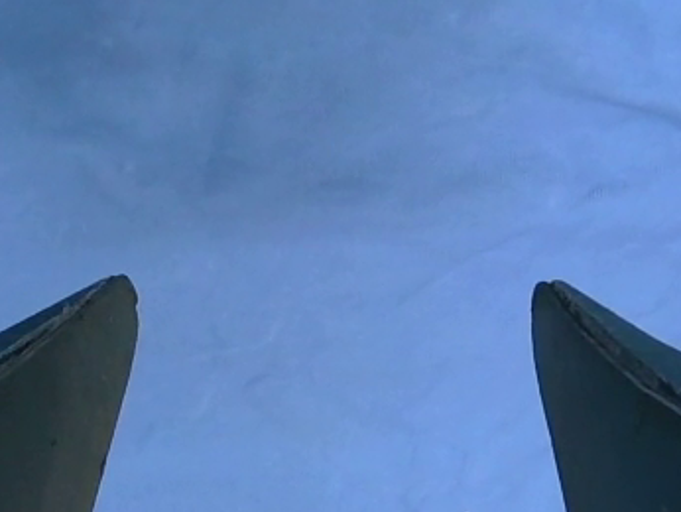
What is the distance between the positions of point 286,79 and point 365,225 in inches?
2.32

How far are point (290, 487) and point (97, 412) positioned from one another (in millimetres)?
205

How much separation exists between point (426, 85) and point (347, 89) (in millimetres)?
24

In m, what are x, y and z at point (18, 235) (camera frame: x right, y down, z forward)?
(-0.089, -0.006, 0.217)

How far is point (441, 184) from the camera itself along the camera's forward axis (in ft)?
0.81

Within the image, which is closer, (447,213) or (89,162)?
(89,162)

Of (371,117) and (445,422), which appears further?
(445,422)

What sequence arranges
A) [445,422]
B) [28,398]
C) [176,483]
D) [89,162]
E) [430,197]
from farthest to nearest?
[445,422] → [176,483] → [430,197] → [89,162] → [28,398]

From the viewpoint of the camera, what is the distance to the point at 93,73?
0.20 metres

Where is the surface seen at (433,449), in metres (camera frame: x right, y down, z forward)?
(0.040, 0.082, 0.335)

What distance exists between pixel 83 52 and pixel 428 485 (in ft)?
0.80

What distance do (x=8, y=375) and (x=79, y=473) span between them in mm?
31

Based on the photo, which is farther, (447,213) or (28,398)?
(447,213)

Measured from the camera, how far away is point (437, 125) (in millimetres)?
232

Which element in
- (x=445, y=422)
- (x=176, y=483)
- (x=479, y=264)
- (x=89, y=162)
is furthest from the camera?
(x=445, y=422)

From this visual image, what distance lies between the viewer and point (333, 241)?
0.25 metres

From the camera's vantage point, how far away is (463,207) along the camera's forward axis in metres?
0.26

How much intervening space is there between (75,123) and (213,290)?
7.1 cm

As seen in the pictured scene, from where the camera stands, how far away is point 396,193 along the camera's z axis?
24.4 centimetres

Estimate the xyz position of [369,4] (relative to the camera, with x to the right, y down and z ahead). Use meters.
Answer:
(0.008, -0.067, 0.203)

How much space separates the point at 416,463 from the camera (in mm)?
338

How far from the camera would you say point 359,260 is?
0.26 m

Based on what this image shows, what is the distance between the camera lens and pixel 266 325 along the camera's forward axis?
0.26 metres
